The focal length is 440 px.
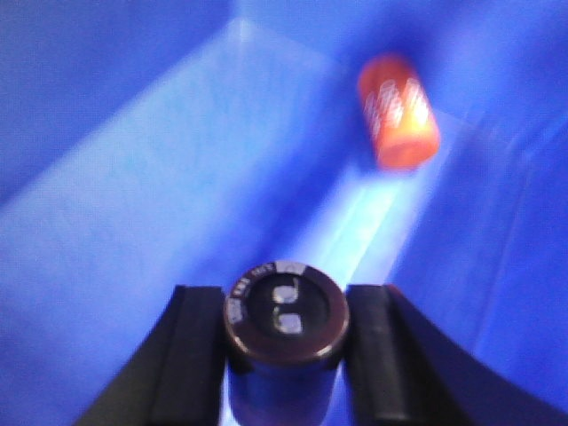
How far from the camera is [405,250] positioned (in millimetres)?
327

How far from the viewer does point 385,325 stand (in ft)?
0.32

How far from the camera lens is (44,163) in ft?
0.96

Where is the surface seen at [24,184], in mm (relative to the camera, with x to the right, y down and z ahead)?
(-165, -10, 280)

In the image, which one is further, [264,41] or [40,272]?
[264,41]

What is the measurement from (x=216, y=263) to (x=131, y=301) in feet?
0.20

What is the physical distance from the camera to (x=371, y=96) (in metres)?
0.37

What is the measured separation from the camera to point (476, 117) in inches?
15.50

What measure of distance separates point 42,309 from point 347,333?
9.25 inches

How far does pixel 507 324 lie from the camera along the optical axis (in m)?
0.28

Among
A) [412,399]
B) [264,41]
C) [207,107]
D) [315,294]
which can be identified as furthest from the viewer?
[264,41]

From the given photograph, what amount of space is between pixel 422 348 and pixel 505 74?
0.34 m

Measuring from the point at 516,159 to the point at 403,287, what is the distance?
172mm

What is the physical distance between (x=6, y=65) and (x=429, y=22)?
294mm

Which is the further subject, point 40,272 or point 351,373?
point 40,272

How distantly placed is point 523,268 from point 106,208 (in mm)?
291

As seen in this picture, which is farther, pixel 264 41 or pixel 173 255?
pixel 264 41

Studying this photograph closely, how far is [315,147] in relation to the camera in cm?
37.8

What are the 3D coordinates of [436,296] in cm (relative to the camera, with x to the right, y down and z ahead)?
(10.3, 6.6, 30.5)

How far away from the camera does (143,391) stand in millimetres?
76

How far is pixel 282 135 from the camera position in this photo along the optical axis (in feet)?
1.25

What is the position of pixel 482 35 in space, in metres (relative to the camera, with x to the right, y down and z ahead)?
(0.150, -0.127, 0.341)

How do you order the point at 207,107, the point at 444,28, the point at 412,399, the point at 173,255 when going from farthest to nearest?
1. the point at 207,107
2. the point at 444,28
3. the point at 173,255
4. the point at 412,399
